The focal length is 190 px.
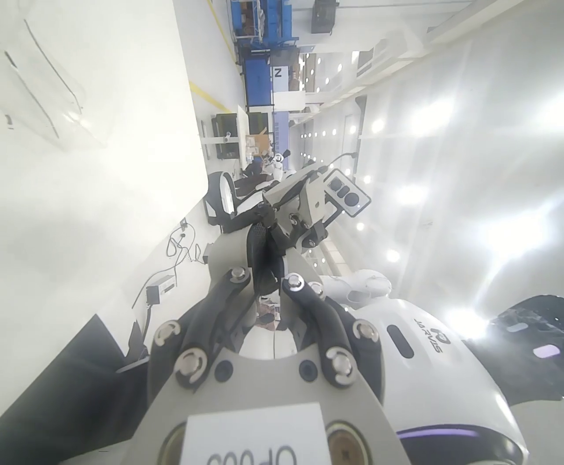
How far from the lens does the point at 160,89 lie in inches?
16.69

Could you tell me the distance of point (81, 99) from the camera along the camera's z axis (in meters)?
0.243

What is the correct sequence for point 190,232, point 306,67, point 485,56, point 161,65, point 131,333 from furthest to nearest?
1. point 306,67
2. point 485,56
3. point 190,232
4. point 131,333
5. point 161,65

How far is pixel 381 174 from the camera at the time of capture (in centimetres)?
510.7

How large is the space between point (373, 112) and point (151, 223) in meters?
6.593

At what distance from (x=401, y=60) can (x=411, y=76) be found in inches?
15.83

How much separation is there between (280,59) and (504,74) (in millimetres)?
4873

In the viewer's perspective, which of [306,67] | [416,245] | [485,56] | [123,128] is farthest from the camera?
[306,67]

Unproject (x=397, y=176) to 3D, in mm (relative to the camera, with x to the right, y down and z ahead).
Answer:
(2990, -1282, 4652)

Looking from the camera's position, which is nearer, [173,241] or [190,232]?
[173,241]

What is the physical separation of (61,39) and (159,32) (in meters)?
0.302

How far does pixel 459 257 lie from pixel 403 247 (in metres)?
1.153

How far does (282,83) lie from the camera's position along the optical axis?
5952 millimetres

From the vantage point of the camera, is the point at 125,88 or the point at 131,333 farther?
the point at 131,333

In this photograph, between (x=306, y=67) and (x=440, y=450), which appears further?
(x=306, y=67)

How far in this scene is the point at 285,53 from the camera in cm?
549.5

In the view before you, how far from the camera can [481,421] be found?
303 mm

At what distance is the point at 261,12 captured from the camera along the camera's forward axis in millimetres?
4711

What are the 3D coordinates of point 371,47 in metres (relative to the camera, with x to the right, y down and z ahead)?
(2.378, -4.372, 4.678)

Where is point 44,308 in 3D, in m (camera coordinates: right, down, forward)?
(-0.224, 0.077, 0.194)

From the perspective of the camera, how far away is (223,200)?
2.426m

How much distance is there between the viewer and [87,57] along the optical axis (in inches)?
9.94

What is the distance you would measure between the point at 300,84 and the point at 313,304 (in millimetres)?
7823
